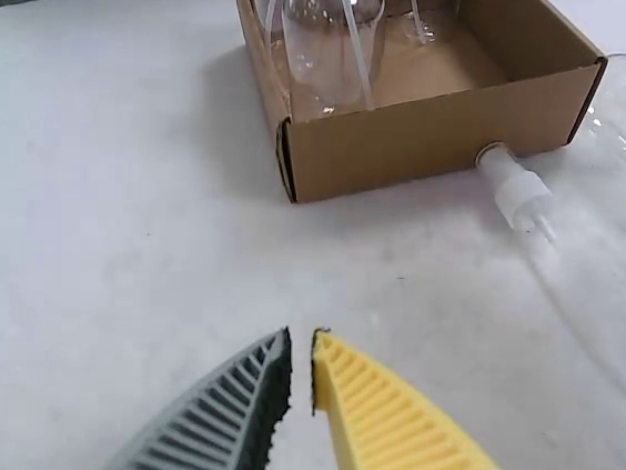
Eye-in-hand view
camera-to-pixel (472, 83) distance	31.1 centimeters
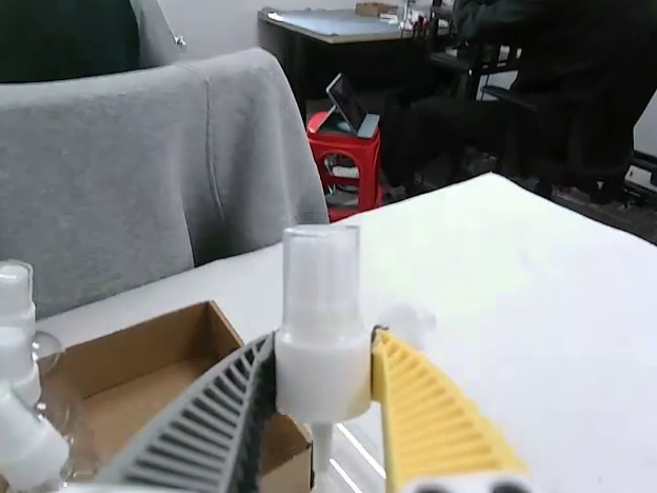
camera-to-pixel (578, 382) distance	40.4 centimeters
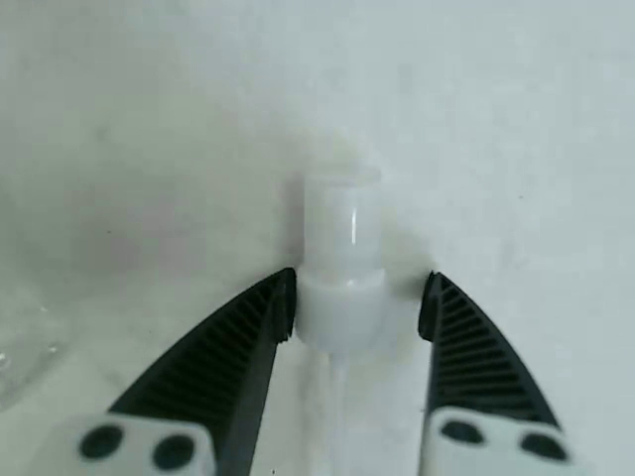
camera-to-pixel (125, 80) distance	11.8 centimeters
